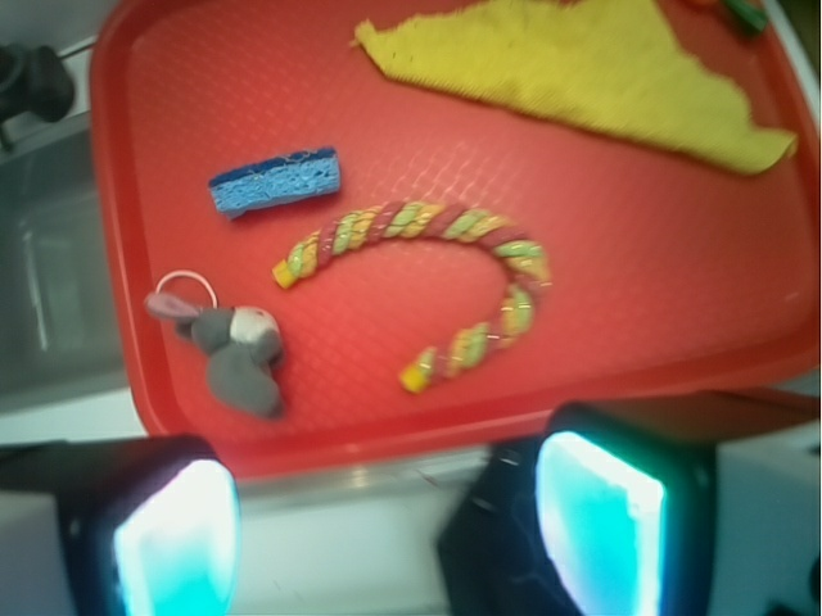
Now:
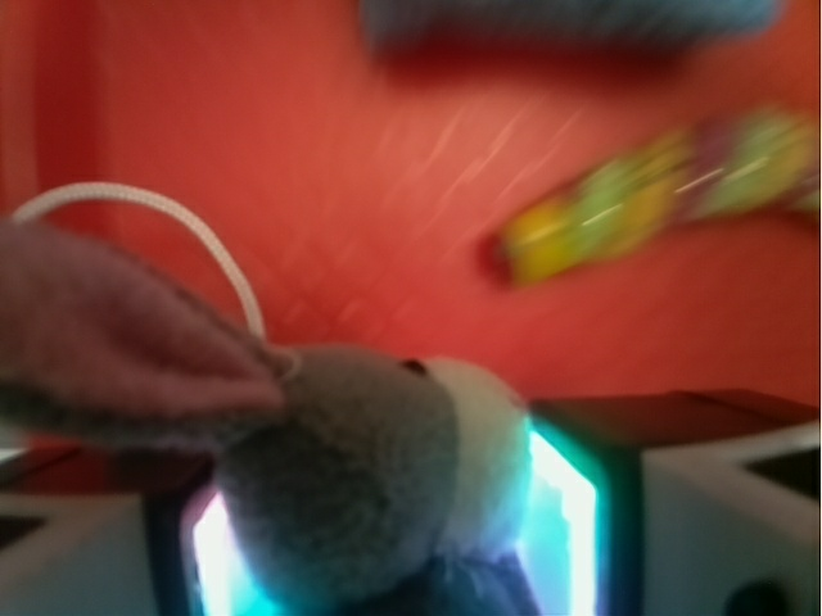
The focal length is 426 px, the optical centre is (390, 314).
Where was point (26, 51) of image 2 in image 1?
[123, 225]
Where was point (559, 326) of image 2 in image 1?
[315, 297]
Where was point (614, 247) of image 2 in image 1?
[308, 265]
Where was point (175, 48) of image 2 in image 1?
[174, 219]
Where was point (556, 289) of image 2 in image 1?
[312, 283]
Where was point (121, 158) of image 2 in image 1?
[160, 258]
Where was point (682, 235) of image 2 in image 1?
[357, 256]
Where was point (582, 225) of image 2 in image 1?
[295, 259]
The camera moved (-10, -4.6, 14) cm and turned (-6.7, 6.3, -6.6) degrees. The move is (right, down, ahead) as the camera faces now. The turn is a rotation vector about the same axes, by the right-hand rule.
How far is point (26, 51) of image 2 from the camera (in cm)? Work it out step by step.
Same point in image 1: (123, 225)
Lens distortion: too large to triangulate
Depth by eye: about 7.2 cm
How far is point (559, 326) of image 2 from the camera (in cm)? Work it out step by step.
Same point in image 1: (315, 297)
Lens distortion: small
With the camera's turn undone = (315, 297) rotated by (6.7, -6.3, 6.6) degrees = (270, 234)
Parallax in x = 270 - 559 = -289 px
Pixels from centre = 270 - 390 = -120 px
Depth = (focal length * move right - pixels from centre * move ahead) / parallax = (426 * (-10) - (-120) * 14) / (-289) = (-4260 - (-1680)) / (-289) = -2580 / (-289) = 8.9 cm
